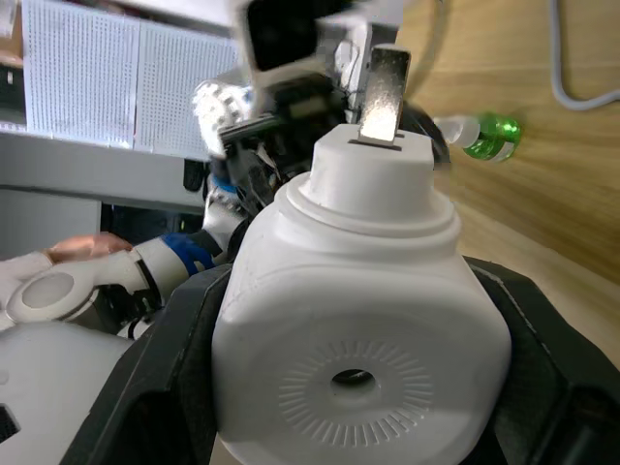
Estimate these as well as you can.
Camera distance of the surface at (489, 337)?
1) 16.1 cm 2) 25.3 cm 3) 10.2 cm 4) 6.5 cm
4)
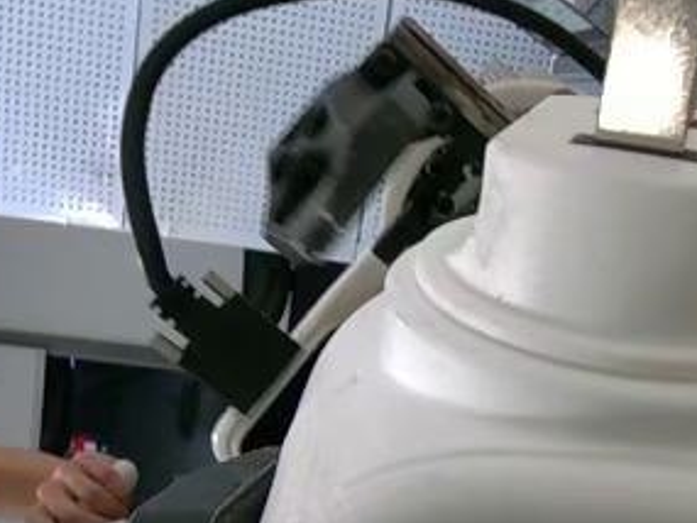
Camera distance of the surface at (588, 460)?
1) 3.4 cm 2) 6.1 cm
2)
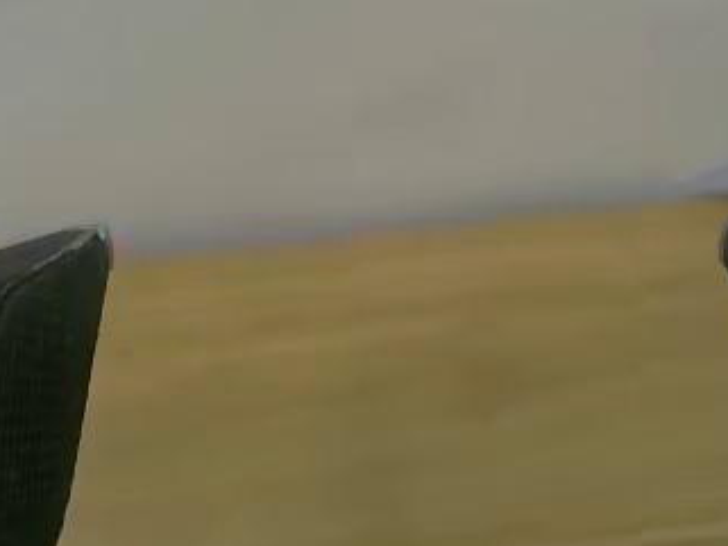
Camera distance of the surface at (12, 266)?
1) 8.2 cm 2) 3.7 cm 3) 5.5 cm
1)
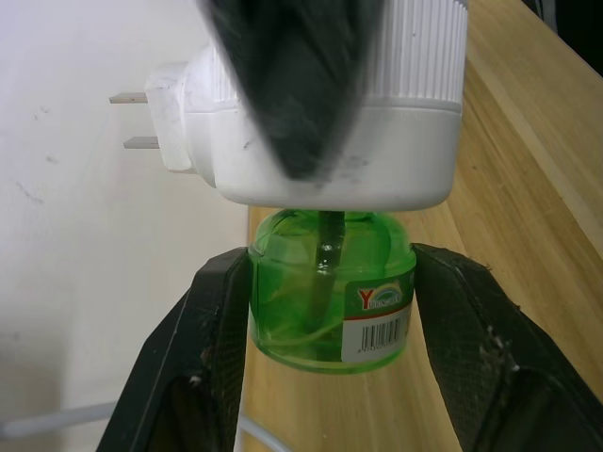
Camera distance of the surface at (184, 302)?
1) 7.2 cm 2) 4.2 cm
1)
